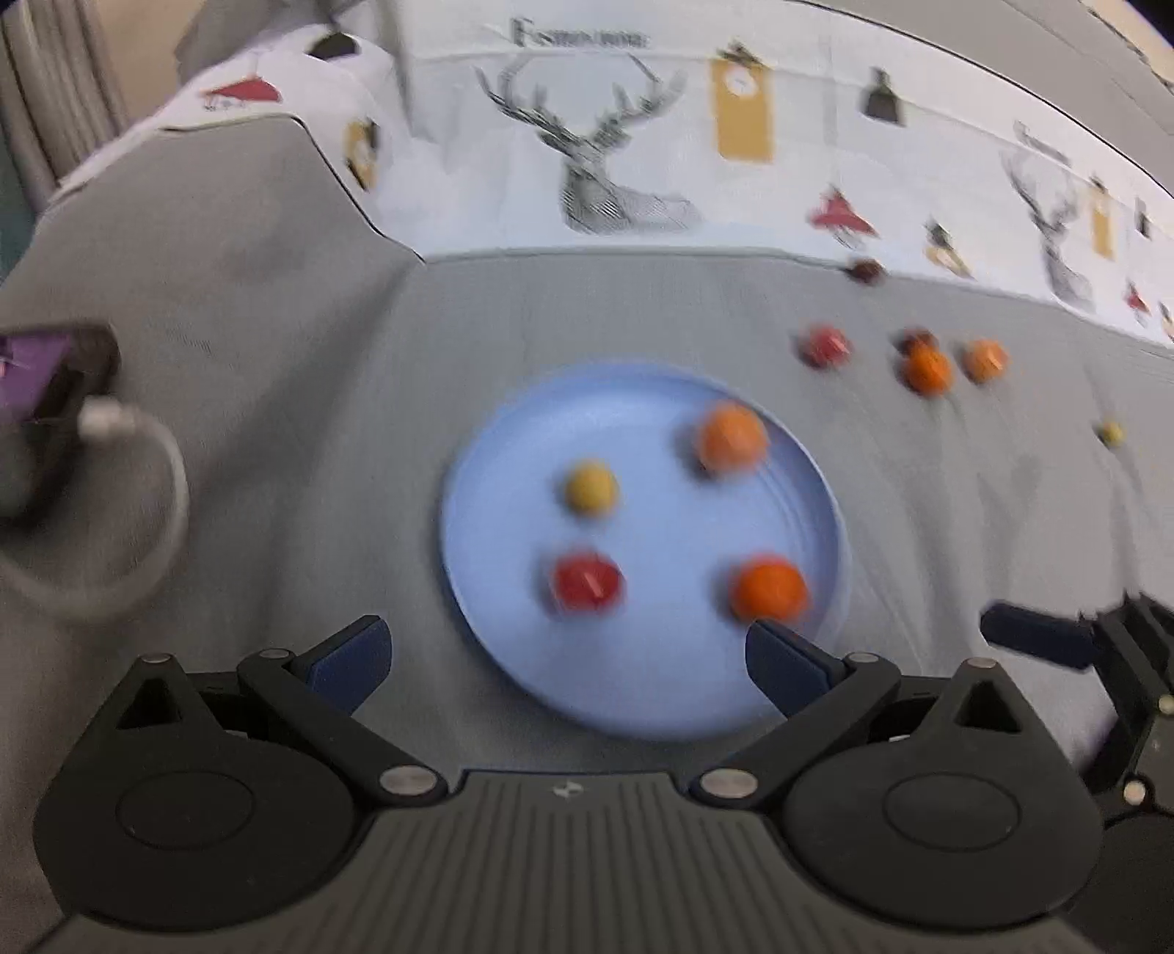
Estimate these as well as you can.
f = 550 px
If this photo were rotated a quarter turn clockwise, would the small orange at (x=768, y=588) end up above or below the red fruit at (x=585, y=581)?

below

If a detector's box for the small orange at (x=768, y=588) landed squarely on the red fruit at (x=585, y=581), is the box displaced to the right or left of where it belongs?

left

